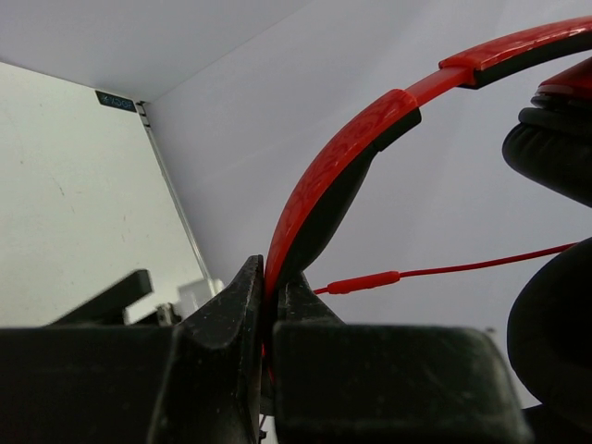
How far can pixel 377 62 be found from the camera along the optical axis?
74.4 centimetres

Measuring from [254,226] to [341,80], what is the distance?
0.38 metres

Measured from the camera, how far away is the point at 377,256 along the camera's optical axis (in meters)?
0.79

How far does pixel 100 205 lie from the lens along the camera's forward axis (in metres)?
0.66

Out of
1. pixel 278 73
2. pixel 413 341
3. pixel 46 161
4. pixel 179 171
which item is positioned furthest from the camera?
pixel 179 171

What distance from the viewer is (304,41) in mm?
783

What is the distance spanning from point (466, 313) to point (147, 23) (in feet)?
2.73

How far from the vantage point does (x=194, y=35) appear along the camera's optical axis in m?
0.73

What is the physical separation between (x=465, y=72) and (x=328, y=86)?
2.406 feet

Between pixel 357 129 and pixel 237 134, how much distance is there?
793 millimetres

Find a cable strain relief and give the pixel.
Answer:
(365, 280)

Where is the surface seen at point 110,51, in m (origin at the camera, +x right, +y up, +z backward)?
(-0.333, 0.325, -0.670)

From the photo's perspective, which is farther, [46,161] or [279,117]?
[279,117]

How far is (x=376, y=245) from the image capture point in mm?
787

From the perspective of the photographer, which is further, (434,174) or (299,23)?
(299,23)

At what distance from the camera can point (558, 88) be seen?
0.11 m

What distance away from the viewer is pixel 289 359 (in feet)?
0.11

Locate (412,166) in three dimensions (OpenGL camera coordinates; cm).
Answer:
(25.2, 12.2, -74.3)
